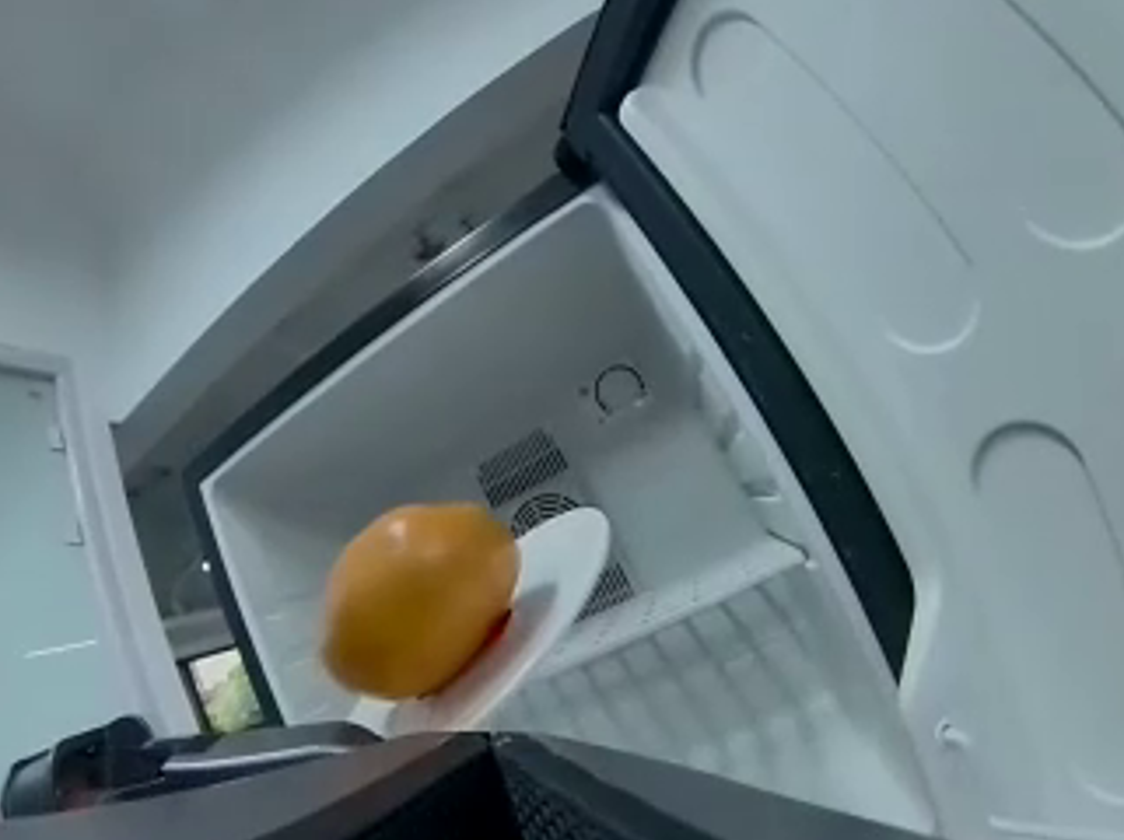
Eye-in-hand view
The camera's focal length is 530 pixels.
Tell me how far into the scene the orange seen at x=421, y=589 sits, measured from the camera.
Maybe 17.3 cm.

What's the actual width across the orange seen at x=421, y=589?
6.4 cm

